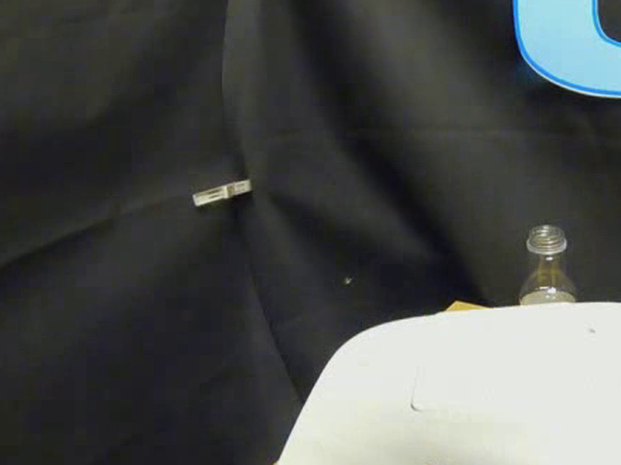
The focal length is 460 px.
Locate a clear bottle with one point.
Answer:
(546,267)

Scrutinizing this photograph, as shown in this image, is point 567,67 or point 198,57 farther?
point 198,57

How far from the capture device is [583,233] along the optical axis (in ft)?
1.636

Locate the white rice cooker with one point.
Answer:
[539, 403]

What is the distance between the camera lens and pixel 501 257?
1.948ft

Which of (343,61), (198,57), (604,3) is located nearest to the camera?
(604,3)

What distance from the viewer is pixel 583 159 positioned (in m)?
0.470

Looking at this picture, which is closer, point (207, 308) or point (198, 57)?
point (198, 57)

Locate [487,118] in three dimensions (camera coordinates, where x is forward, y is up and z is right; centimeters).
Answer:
(54.1, 17.3, 21.5)

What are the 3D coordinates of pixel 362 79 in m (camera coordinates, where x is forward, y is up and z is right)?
(0.653, 0.257, 0.057)

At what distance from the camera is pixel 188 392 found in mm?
823

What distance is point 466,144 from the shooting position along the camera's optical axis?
574 millimetres

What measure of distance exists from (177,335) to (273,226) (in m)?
0.287

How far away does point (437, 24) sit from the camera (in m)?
0.547

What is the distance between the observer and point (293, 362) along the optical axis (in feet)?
3.033

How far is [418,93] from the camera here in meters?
0.598

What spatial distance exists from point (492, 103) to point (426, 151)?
125 millimetres

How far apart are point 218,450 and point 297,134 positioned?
70.3 cm

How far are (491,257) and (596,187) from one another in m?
0.195
